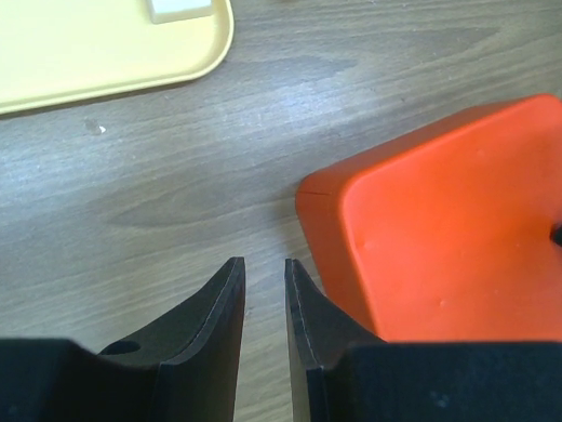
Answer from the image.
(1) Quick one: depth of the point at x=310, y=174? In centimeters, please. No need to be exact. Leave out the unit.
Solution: 28
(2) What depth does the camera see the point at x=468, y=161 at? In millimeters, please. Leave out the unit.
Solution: 254
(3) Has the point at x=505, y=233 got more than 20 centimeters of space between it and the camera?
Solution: Yes.
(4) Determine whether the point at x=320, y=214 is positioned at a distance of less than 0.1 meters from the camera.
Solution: No.
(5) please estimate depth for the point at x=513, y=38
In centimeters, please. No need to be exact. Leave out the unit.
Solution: 34
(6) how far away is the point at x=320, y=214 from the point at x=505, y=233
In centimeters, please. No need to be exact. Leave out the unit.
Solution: 12
